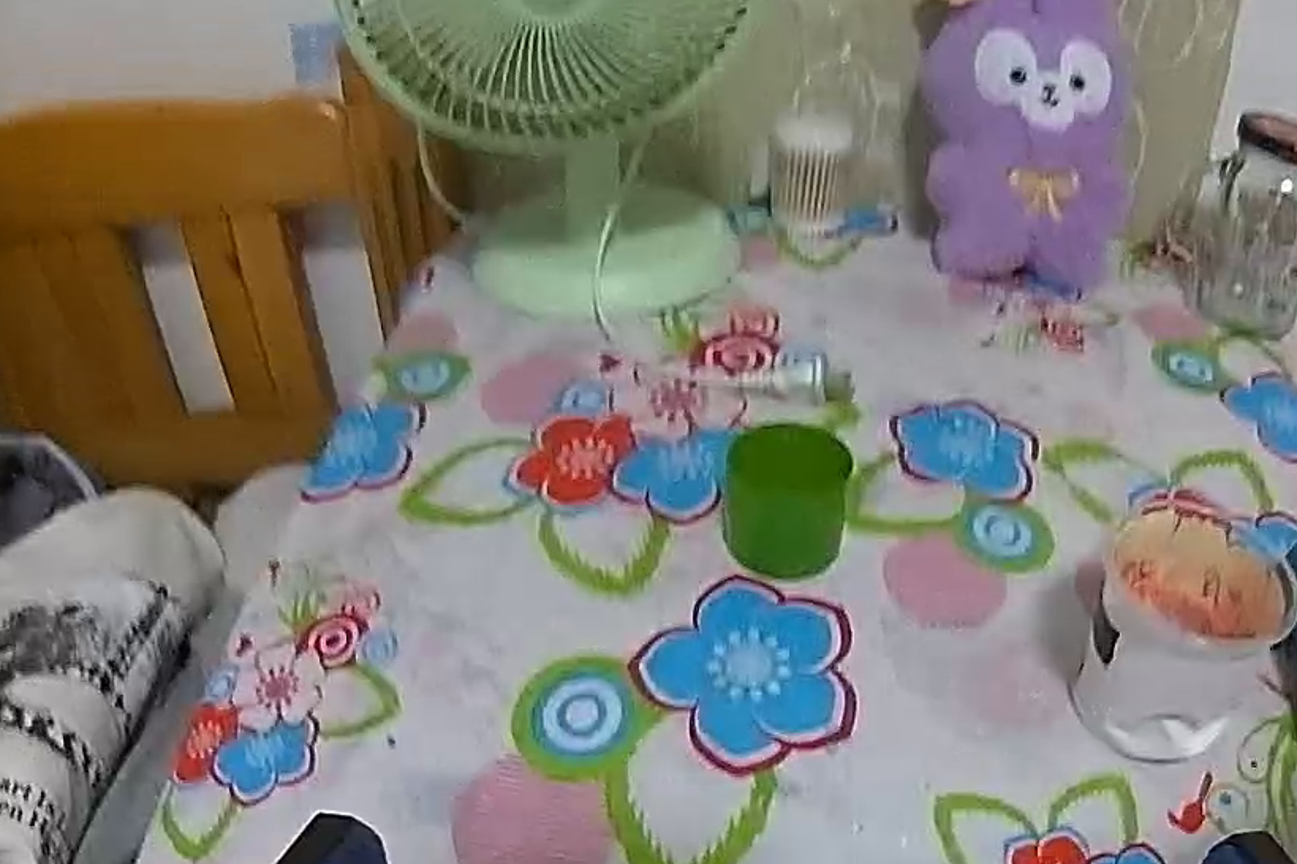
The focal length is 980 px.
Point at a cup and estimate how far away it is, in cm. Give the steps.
Pixel: (788, 473)
Endpoints: (775, 578), (794, 425)
Size in pixels = √((794 - 775)² + (578 - 425)²) = 154 px
Actual size ≈ 6.6 cm
Distance = focal length · actual size / size in pixels = 980 · 6.6 / 154 = 42.0 cm
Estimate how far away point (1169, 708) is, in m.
0.323
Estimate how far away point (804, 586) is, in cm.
40.6
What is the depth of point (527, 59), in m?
0.410
